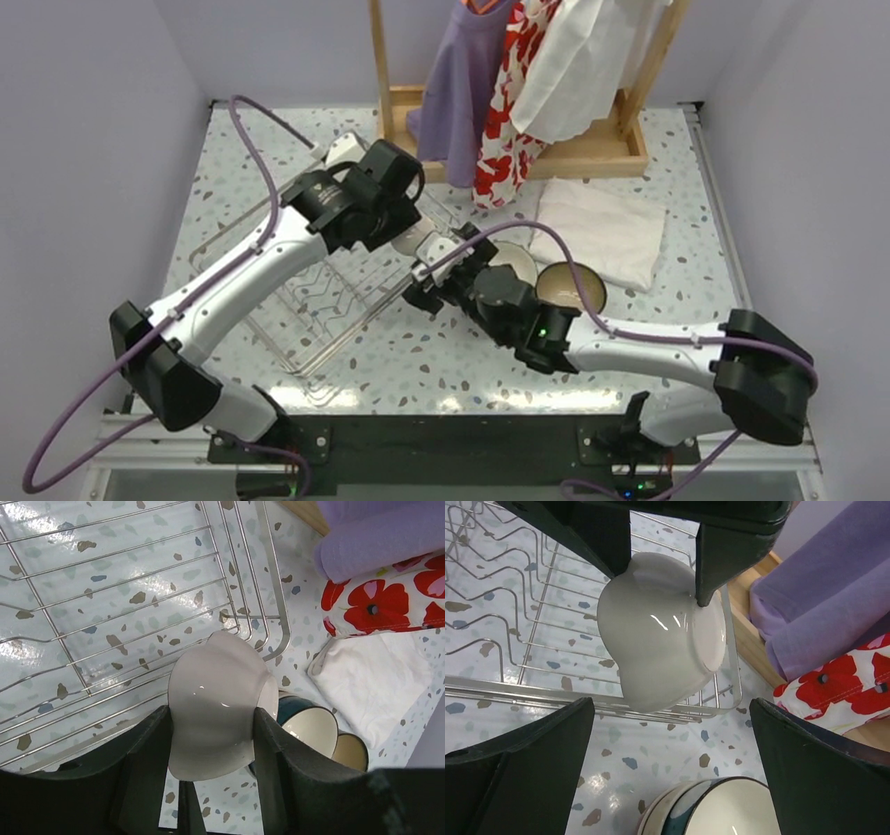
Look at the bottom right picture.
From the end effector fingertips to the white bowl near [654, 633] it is 1.6 in.
